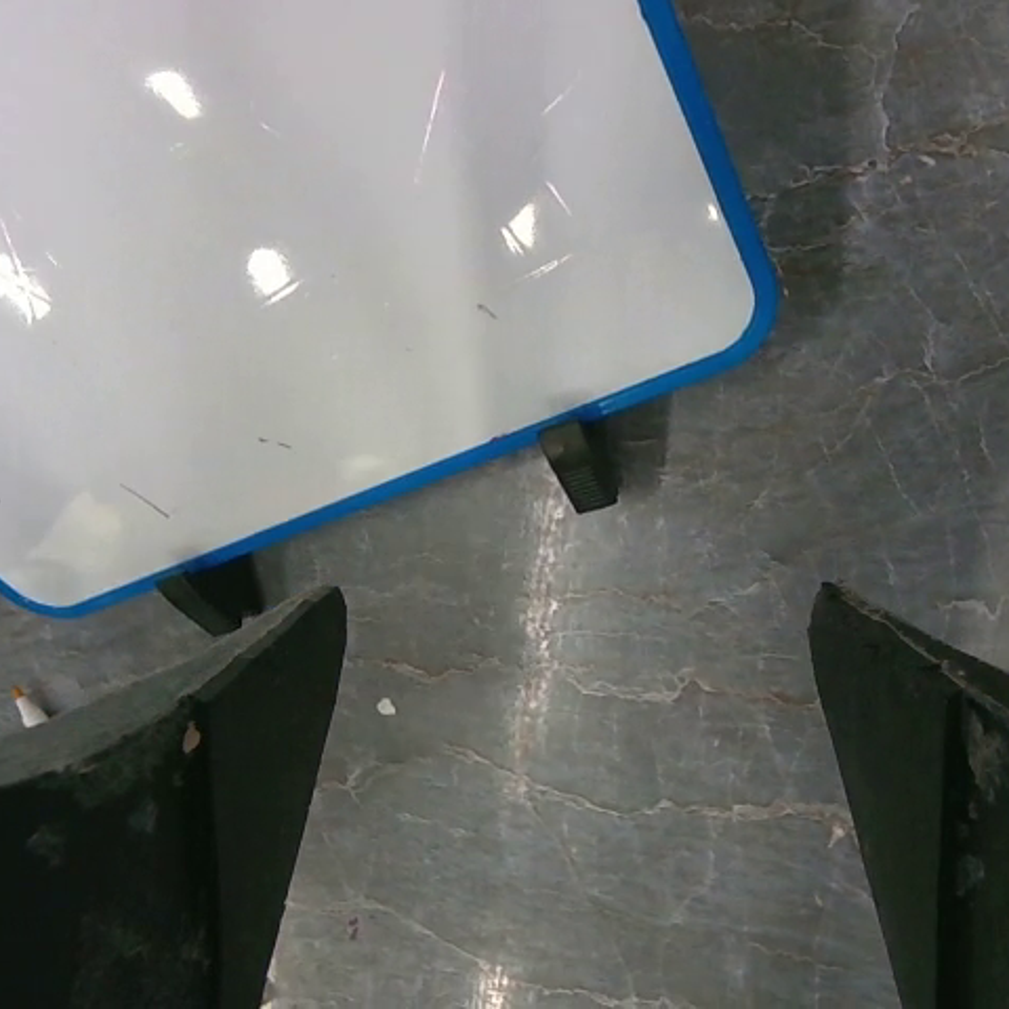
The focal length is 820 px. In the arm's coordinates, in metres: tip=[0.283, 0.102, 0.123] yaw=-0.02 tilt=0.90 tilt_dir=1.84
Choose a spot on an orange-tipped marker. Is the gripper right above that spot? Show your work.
Orange-tipped marker: pixel (24, 705)
Where the gripper would land: (698, 552)
Gap right in the picture ≈ -0.296 m
Gap up in the picture ≈ -0.073 m
Picture right, in the arm's axes = (cos(yaw), sin(yaw)) = (cos(-0.02), sin(-0.02)) = (1.000, -0.020)
Picture up, in the arm's axes = (-sin(yaw), cos(yaw)) = (0.020, 1.000)
Move = gap right × picture right + gap up × picture up = -0.296 × (1.000, -0.020) + (-0.073) × (0.020, 1.000) = (-0.297, -0.067) m
Goal = tip + move = (0.283, 0.102) + (-0.297, -0.067) = (-0.014, 0.035) m
Length of the move = √((-0.297)² + (-0.067)²) = 0.304 m
Lined up (within 0.02 m)? 0.304 ≥ 0.02, so no
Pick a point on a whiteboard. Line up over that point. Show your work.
Whiteboard: pixel (270, 263)
Where the gripper would land: (698, 552)
Gap right in the picture ≈ -0.099 m
Gap up in the picture ≈ 0.081 m
Picture right, in the arm's axes = (cos(yaw), sin(yaw)) = (cos(-0.02), sin(-0.02)) = (1.000, -0.020)
Picture up, in the arm's axes = (-sin(yaw), cos(yaw)) = (0.020, 1.000)
Move = gap right × picture right + gap up × picture up = -0.099 × (1.000, -0.020) + 0.081 × (0.020, 1.000) = (-0.097, 0.083) m
Goal = tip + move = (0.283, 0.102) + (-0.097, 0.083) = (0.186, 0.185) m
Length of the move = √((-0.097)² + 0.083²) = 0.128 m
Lined up already (within 0.02 m)? 0.128 ≥ 0.02, so no
